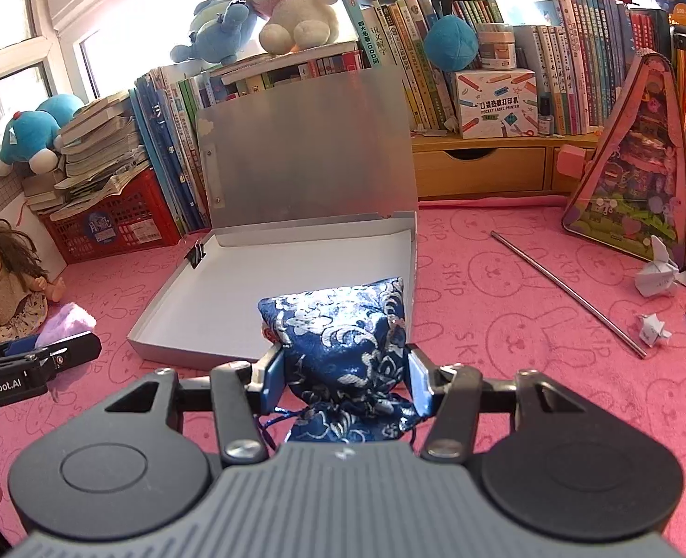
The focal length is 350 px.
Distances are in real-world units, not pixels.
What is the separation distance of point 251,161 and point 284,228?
0.12 metres

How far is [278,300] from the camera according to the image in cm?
15.1

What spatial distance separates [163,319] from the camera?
37.4cm

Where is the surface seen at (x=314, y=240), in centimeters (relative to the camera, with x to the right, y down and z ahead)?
(-3.7, -5.1, 45.7)

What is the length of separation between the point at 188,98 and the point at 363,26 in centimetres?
28.5

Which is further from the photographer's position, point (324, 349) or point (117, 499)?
point (324, 349)

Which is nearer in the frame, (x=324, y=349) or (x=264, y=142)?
(x=324, y=349)

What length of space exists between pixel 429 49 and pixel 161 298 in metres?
0.48

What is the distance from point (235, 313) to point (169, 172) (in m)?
0.30

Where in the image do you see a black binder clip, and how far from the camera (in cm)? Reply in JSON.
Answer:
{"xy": [195, 255], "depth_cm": 44.7}

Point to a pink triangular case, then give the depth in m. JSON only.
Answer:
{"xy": [632, 167], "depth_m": 0.270}

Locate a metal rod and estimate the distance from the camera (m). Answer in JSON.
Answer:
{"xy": [566, 290], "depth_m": 0.300}

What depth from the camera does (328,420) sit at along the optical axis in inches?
4.69

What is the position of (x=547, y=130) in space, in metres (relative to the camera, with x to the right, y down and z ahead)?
(0.291, -0.208, 0.394)

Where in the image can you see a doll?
(6, 286)

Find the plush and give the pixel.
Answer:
[66,323]

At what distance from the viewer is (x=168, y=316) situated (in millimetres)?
381

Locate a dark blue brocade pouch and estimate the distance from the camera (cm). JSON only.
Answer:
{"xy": [344, 334], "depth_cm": 13.2}

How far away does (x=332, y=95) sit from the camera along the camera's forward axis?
415 mm

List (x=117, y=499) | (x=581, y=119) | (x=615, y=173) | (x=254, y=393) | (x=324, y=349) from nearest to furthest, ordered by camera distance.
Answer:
(x=117, y=499), (x=254, y=393), (x=324, y=349), (x=615, y=173), (x=581, y=119)

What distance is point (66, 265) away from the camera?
0.63 metres

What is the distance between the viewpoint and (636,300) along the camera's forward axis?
264mm

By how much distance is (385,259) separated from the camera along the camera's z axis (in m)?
0.39
